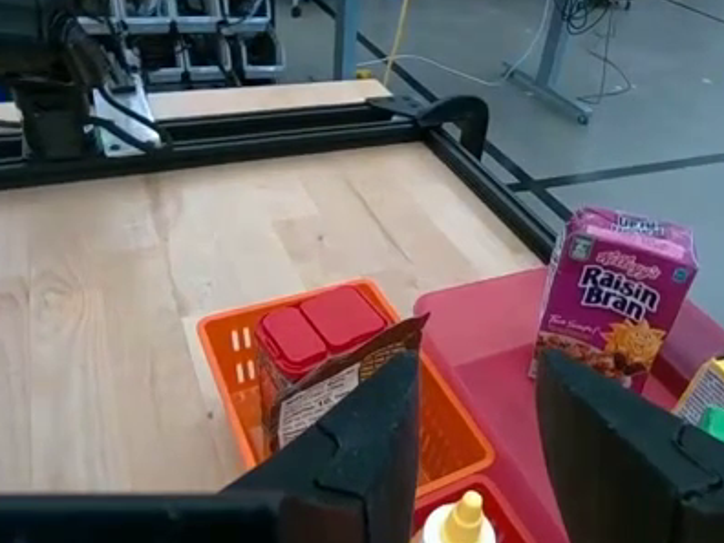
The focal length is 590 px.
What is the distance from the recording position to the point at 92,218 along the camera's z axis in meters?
0.518

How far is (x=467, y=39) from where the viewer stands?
372.9 cm

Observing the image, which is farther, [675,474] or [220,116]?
[220,116]

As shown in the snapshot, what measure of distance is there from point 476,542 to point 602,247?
18.8 cm

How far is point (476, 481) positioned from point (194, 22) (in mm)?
2080

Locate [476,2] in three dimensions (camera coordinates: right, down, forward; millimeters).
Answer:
(883, -2064, 4454)

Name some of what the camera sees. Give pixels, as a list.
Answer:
- orange bin (242, 346)

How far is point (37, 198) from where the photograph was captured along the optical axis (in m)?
0.533

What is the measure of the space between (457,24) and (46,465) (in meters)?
4.127

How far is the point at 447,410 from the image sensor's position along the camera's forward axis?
0.312 m

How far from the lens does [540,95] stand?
3076 mm

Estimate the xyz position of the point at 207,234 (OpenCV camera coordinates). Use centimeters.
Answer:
(-12.8, -3.1, 51.0)

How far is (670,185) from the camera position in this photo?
2.409m

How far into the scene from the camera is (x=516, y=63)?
343.6 cm

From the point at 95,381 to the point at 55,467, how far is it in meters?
0.061

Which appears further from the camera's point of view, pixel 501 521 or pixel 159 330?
pixel 159 330

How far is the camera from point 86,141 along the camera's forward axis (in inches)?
21.98

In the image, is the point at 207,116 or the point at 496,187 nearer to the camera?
the point at 496,187
